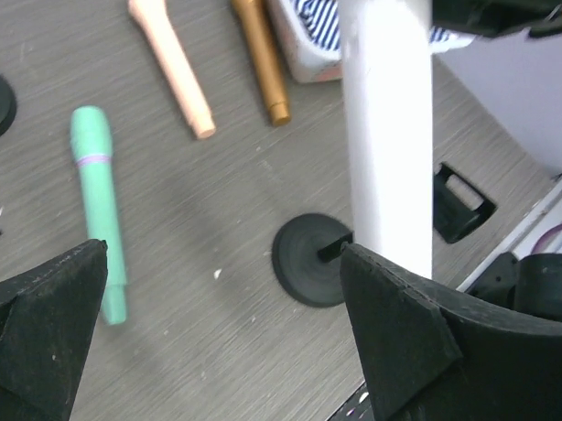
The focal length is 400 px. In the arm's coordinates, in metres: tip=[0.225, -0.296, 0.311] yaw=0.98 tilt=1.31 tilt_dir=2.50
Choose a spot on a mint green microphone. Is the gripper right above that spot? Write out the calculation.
Mint green microphone: pixel (91, 130)
Going straight down, the gripper lands at: (165, 336)
Gap right in the image ≈ -0.097 m
Gap up in the image ≈ 0.202 m
Image right, in the arm's axes = (cos(yaw), sin(yaw)) = (cos(0.98), sin(0.98)) = (0.557, 0.830)
Image up, in the arm's axes = (-sin(yaw), cos(yaw)) = (-0.830, 0.557)
Move = gap right × image right + gap up × image up = -0.097 × (0.557, 0.830) + 0.202 × (-0.830, 0.557) = (-0.222, 0.032) m
Goal = tip + move = (0.225, -0.296) + (-0.222, 0.032) = (0.003, -0.264) m
Length of the move = √((-0.222)² + 0.032²) = 0.224 m
Lined up (within 0.02 m)? 0.224 ≥ 0.02, so no
